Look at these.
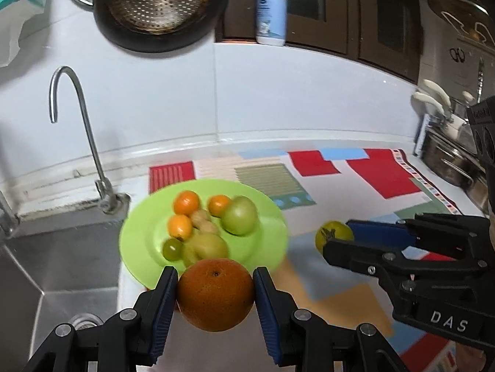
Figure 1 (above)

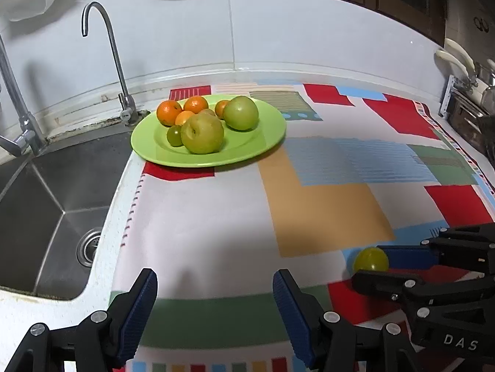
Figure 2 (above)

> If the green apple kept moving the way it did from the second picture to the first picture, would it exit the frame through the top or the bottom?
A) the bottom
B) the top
A)
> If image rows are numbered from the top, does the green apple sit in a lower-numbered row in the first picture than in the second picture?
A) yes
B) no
B)
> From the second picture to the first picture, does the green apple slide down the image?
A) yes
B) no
A)
